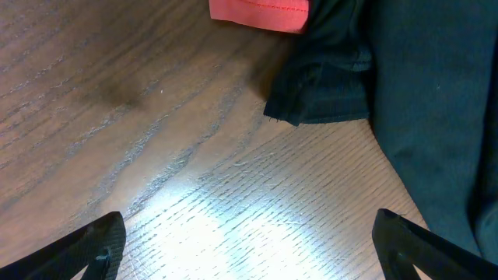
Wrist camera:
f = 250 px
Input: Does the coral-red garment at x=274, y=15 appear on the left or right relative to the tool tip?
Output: Right.
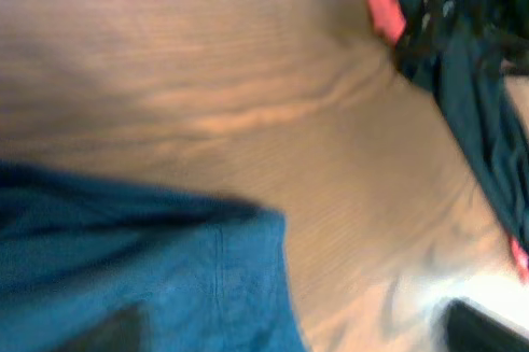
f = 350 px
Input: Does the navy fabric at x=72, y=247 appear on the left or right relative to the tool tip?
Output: Left.
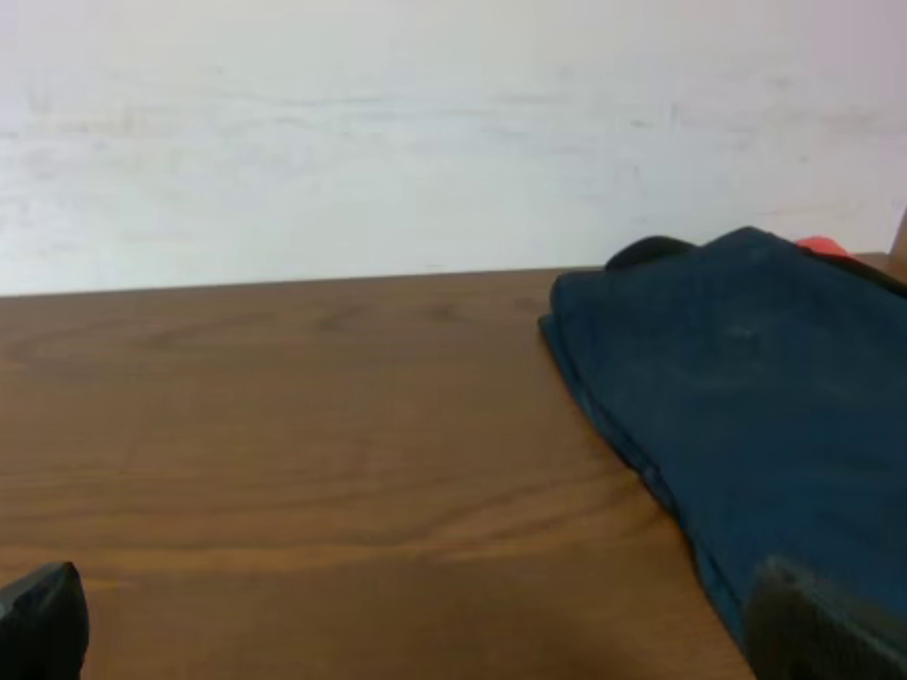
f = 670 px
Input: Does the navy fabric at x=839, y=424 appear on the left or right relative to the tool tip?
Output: Right.
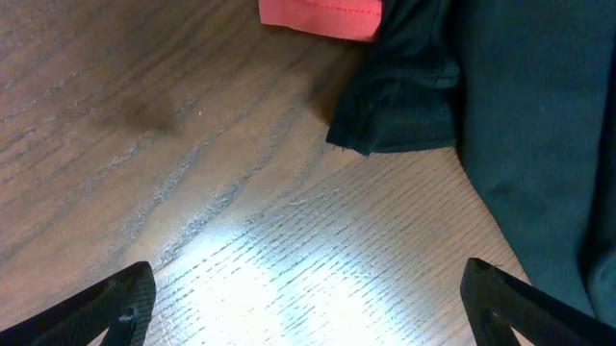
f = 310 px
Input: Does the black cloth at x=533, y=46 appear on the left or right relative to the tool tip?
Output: Right.
